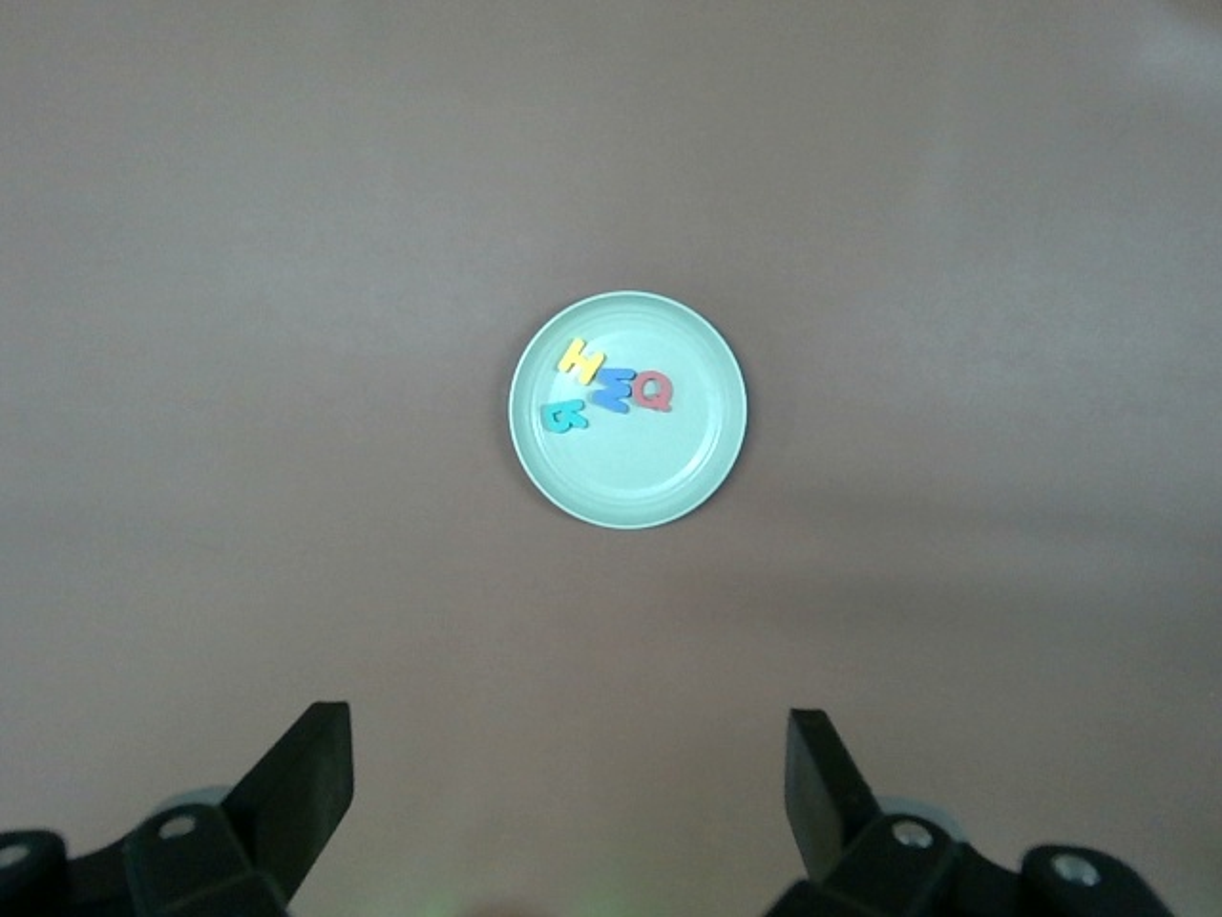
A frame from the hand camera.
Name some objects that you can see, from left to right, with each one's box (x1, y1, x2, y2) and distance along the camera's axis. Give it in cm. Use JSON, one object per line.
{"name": "turquoise plate", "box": [508, 292, 747, 529], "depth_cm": 64.3}
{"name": "yellow letter", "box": [558, 338, 605, 386], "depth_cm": 63.6}
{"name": "blue letter", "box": [592, 367, 636, 415], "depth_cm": 64.0}
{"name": "red letter", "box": [632, 371, 674, 411], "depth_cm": 64.1}

